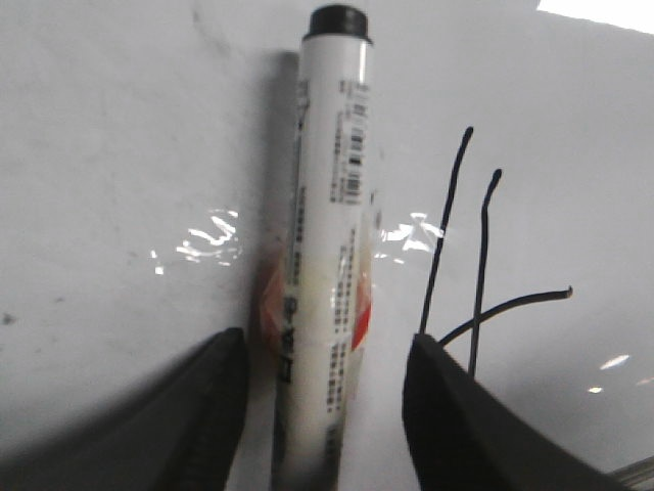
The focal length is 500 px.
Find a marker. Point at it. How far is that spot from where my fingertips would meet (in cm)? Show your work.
Where the fingertips would meet: at (325, 368), depth ≈ 11.6 cm
Marker: at (332, 188), depth ≈ 10.4 cm
Forward = object depth − fingertip depth = 10.4 − 11.6 = -1.2 cm
Right of the fingertips ≈ 0.1 cm
Down from the fingertips ≈ -4.1 cm
Straight-line distance = √(forward² + right² + down²) = √((-1.2)² + 0.1² + (-4.1)²) = 4.3 cm
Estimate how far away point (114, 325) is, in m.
0.113
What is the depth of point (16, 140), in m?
0.100
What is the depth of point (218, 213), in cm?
11.9
